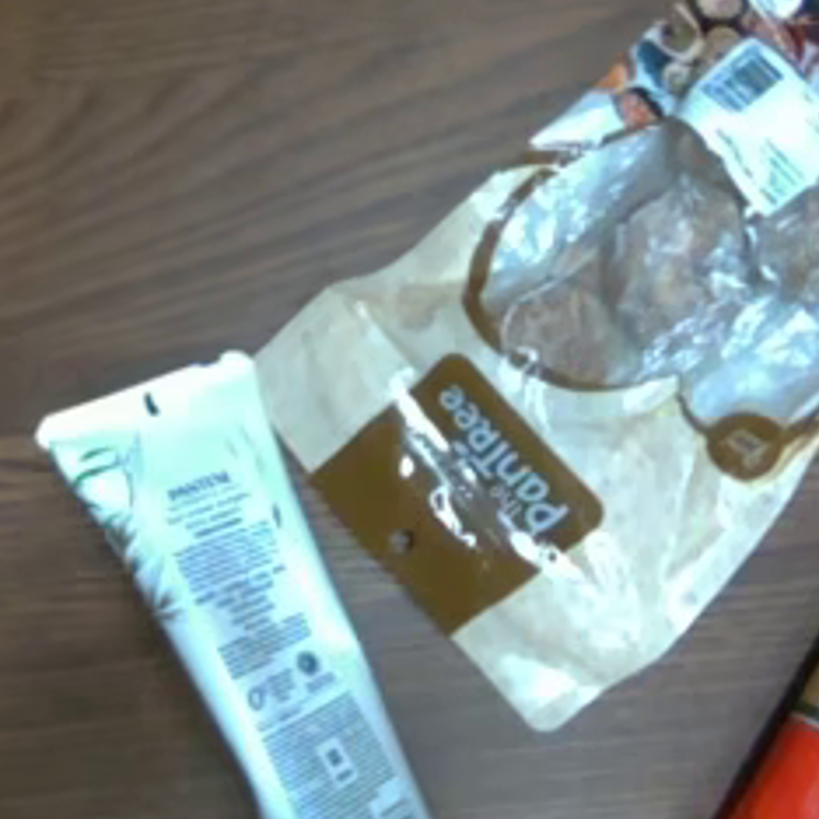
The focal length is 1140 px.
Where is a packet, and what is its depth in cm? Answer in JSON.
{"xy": [561, 397], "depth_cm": 35.1}
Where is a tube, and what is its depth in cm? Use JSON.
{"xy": [162, 449], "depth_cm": 35.9}
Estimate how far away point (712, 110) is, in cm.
36.0
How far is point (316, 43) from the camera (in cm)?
40.8
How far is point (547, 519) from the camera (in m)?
0.351
